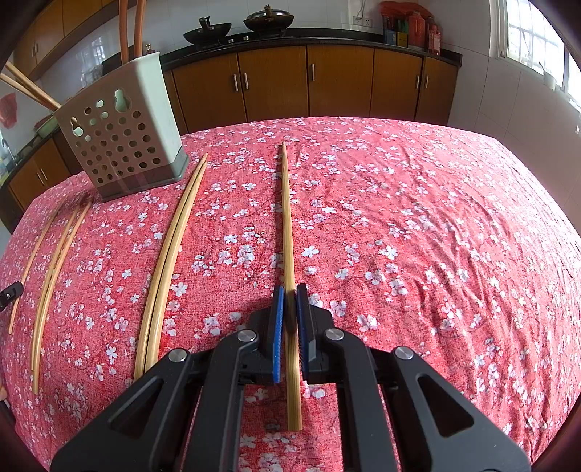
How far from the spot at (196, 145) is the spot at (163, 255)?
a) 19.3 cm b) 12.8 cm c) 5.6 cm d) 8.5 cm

a)

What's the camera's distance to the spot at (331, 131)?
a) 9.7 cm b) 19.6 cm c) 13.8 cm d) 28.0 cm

d)

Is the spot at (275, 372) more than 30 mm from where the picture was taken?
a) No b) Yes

b)

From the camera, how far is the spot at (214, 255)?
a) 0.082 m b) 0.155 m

b)

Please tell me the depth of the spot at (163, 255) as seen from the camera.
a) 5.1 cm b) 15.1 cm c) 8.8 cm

b)

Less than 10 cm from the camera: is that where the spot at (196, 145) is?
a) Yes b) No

b)

